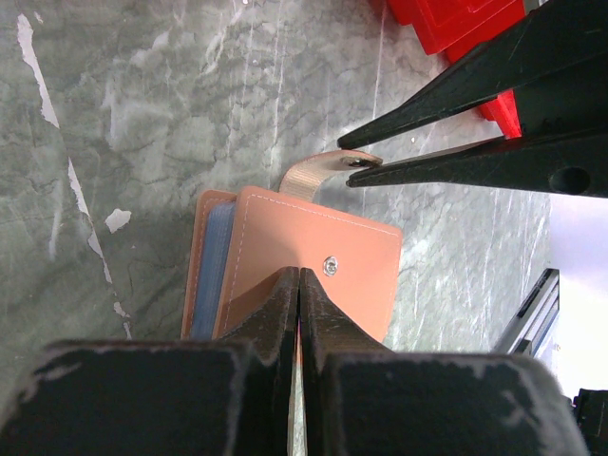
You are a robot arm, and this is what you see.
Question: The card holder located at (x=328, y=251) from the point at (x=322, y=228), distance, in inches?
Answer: 0.4 inches

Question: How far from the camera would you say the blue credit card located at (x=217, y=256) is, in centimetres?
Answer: 13.9 centimetres

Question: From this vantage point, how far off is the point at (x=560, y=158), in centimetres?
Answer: 10.5 centimetres

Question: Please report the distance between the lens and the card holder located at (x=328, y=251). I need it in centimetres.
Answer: 16.3 centimetres

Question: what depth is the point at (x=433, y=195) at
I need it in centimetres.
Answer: 28.7 centimetres

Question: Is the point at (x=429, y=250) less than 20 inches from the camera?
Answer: yes

